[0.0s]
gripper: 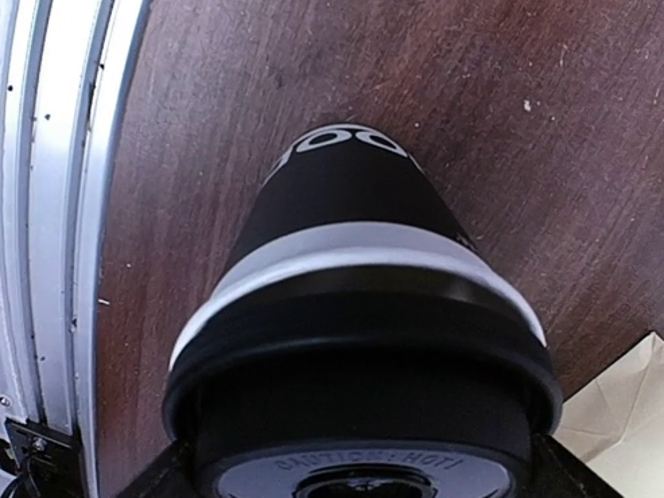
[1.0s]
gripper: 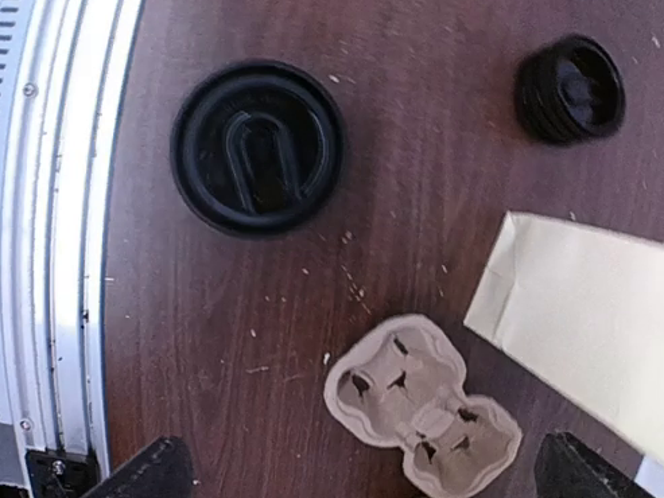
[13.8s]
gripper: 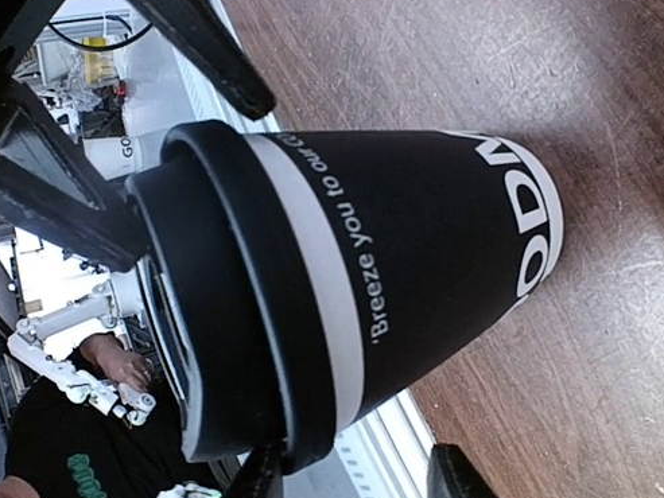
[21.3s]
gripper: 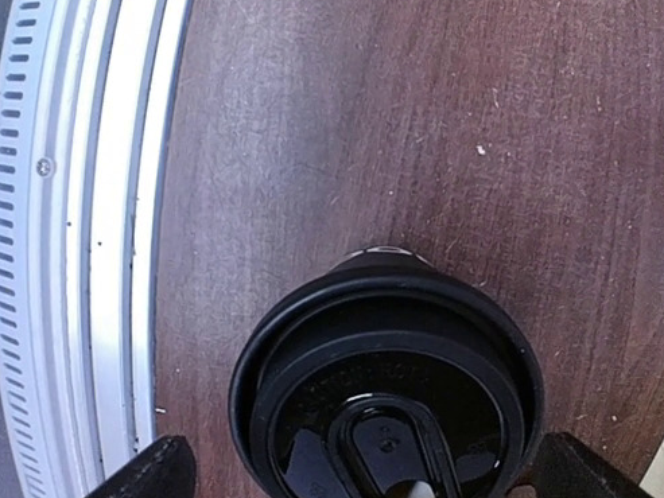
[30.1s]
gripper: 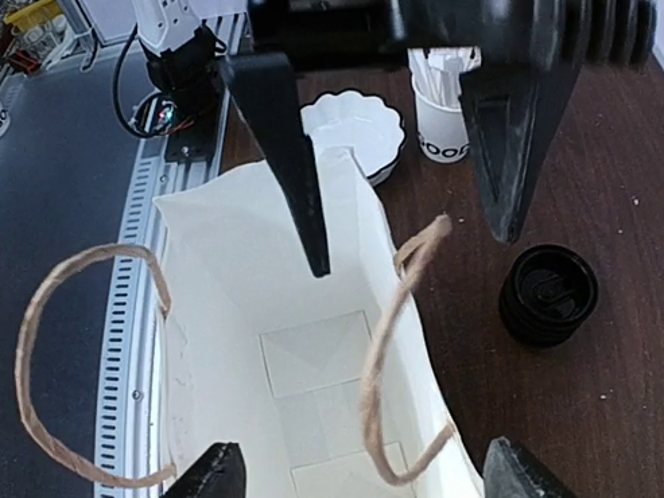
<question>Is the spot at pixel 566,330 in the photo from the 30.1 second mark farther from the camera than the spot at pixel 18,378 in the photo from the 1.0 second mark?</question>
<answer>yes</answer>
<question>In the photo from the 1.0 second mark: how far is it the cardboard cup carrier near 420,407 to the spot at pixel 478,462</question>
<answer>roughly 10.9 cm</answer>
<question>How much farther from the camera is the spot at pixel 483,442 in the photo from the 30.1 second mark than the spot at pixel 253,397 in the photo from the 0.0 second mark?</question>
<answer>32.7 cm</answer>
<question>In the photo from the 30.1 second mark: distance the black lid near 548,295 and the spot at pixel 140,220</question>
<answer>roughly 47.7 cm</answer>
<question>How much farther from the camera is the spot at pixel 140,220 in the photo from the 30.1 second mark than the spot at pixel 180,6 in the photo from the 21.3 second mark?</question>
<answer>34.1 cm</answer>
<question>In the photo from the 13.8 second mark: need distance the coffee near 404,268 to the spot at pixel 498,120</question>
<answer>roughly 9.0 cm</answer>
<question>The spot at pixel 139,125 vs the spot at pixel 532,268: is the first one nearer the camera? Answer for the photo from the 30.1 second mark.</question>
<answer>no</answer>
